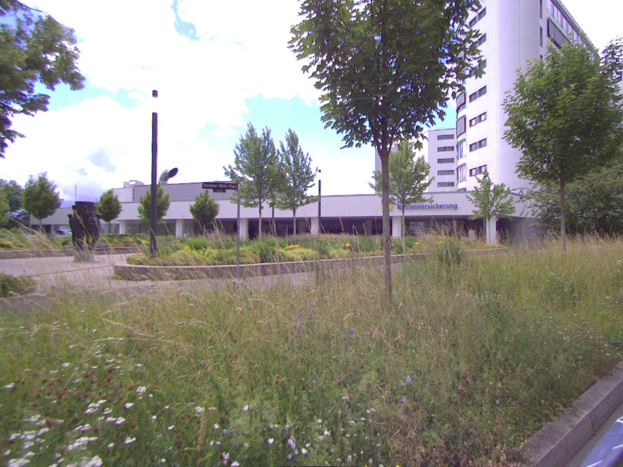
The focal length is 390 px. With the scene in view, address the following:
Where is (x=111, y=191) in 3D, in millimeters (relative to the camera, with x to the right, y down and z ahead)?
(-19375, -3941, 37777)

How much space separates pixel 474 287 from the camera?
6501 mm

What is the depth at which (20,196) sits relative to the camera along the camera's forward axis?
100ft

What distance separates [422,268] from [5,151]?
1213cm

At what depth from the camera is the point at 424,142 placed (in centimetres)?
577

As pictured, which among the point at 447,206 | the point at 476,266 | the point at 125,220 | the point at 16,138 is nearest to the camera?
the point at 476,266

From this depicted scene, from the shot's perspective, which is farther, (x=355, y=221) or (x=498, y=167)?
(x=355, y=221)

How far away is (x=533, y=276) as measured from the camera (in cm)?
695

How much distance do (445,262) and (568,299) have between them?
234cm

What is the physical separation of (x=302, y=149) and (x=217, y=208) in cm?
2117

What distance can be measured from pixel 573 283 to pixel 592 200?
13.9 metres

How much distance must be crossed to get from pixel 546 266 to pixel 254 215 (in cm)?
4261

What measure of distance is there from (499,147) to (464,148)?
7705 millimetres

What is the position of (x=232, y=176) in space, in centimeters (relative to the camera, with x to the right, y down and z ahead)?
(-412, -287, 2015)

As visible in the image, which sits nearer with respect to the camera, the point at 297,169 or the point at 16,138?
the point at 16,138

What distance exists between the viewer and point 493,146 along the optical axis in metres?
47.2

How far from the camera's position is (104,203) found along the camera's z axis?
37037 millimetres

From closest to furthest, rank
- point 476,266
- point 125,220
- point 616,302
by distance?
point 616,302 < point 476,266 < point 125,220

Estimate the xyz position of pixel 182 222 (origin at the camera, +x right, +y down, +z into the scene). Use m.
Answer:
(-17.72, -1.47, 53.36)

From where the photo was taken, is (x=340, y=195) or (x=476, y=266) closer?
(x=476, y=266)

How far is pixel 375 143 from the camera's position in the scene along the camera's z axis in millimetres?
6099

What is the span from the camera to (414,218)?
4899 centimetres

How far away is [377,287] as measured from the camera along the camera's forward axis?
22.5 ft
